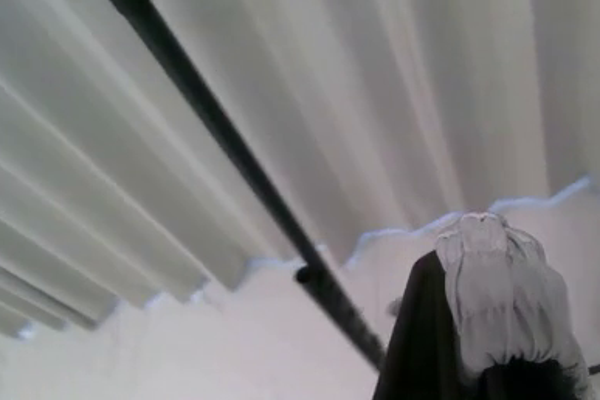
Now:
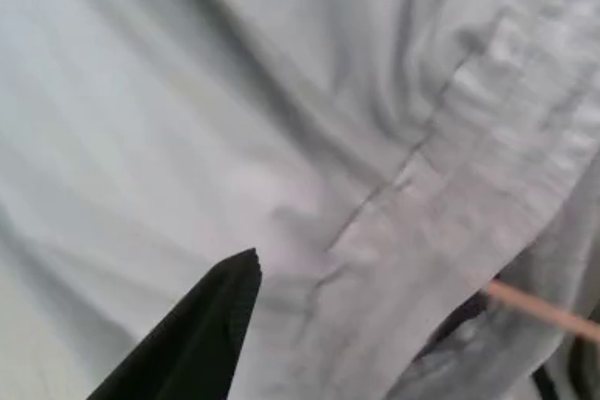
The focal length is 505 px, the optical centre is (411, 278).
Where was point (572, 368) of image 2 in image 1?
out of view
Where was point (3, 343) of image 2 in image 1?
[248, 369]
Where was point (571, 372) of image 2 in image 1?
out of view
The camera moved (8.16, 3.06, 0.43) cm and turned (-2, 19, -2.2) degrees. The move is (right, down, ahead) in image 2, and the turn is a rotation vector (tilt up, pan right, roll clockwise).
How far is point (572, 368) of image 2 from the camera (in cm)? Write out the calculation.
Same point in image 1: out of view, so can't triangulate
Depth ≈ 122.6 cm
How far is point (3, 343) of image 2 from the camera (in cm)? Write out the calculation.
Same point in image 1: (248, 369)
Lens distortion: too large to triangulate
Depth ≈ 124.0 cm
